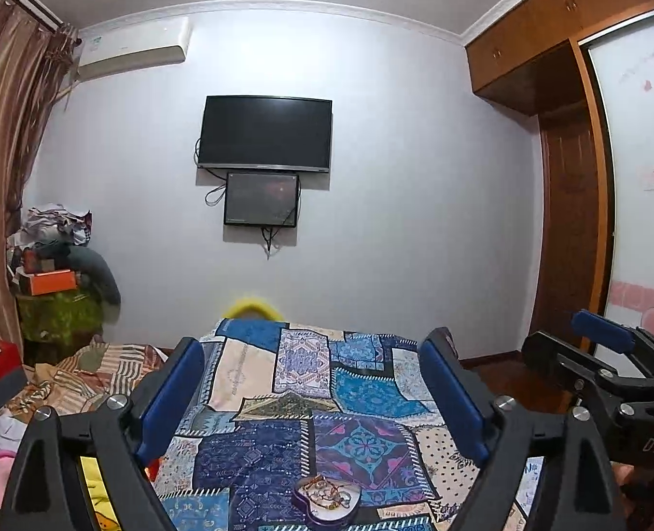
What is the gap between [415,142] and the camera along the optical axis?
170.6 centimetres

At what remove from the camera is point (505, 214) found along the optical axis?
1.88 meters

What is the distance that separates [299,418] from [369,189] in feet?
4.65

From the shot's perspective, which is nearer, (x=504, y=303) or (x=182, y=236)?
(x=182, y=236)

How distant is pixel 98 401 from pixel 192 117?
1.55 meters

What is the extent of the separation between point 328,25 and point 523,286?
240.0 cm

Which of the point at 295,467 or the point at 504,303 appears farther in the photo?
the point at 504,303

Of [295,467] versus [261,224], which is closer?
[295,467]

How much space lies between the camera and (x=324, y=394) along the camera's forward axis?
77.7 centimetres

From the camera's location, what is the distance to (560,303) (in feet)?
5.34

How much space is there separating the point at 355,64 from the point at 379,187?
0.84 m

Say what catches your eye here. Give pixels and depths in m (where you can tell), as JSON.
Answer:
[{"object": "TV", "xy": [265, 134], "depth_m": 1.486}, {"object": "blue patchwork bedspread", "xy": [292, 413], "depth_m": 0.561}, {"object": "purple heart-shaped jewelry box", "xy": [327, 501], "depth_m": 0.322}, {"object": "wooden wardrobe", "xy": [567, 220]}]

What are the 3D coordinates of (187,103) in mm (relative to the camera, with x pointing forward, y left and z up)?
(1447, 828, 977)

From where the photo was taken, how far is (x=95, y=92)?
130.4cm

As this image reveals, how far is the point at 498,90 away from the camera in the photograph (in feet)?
5.17

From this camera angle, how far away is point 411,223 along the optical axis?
5.789 feet

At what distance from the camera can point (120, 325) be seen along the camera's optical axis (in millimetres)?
1532

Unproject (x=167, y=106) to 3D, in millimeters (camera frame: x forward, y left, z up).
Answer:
(1428, 960, 973)
